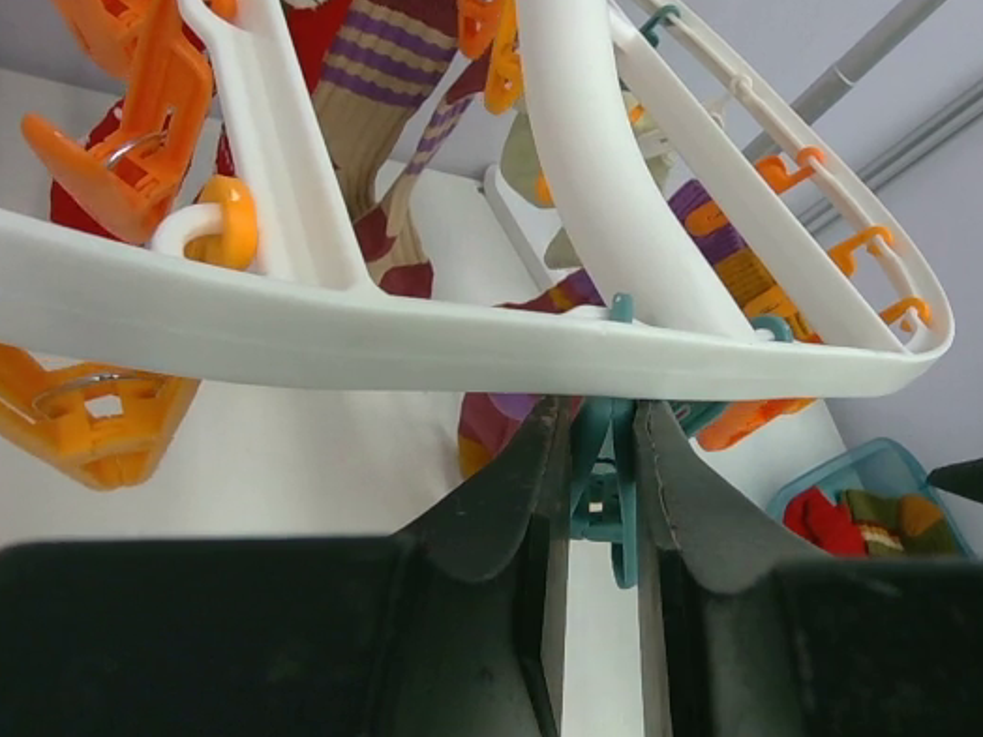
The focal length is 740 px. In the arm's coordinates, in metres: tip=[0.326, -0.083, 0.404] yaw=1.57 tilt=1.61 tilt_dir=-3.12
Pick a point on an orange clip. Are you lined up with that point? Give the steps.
Orange clip: pixel (122, 180)
Spot straight below the gripper: (601, 412)
Offset right in the image: about -0.102 m
Offset up in the image: about 0.047 m
Image right, in the arm's axes = (cos(yaw), sin(yaw)) = (cos(1.57), sin(1.57)) = (0.001, 1.000)
Image up, in the arm's axes = (-sin(yaw), cos(yaw)) = (-1.000, 0.001)
Move = offset right * image right + offset up * image up = -0.102 * (0.001, 1.000) + 0.047 * (-1.000, 0.001) = (-0.047, -0.102) m
New position = tip + move = (0.326, -0.083) + (-0.047, -0.102) = (0.279, -0.185) m
Length of the move = sqrt((-0.047)^2 + (-0.102)^2) = 0.112 m
Lined up (within 0.02 m)? 0.112 >= 0.02, so no
